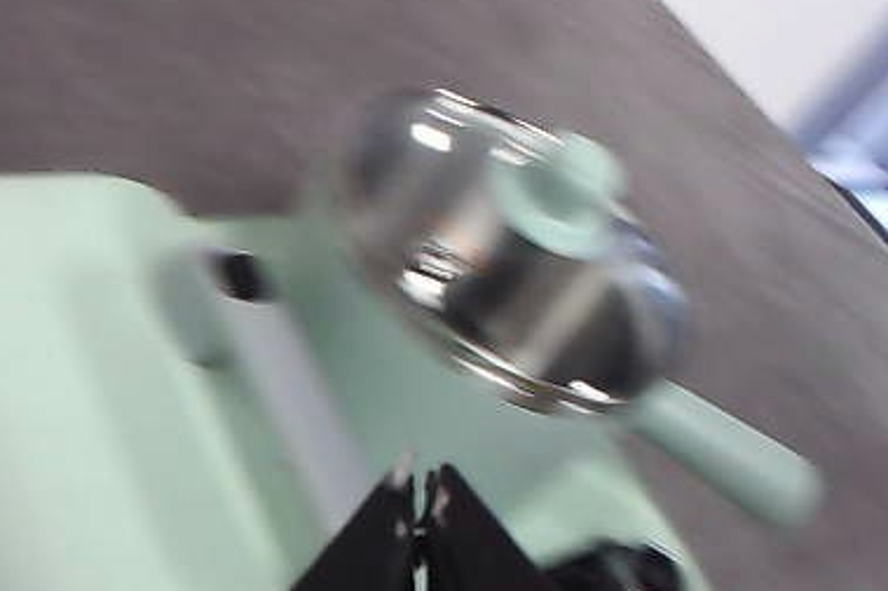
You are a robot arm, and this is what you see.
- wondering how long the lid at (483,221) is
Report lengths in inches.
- 5.9 inches
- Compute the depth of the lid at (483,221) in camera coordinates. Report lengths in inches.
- 15.2 inches
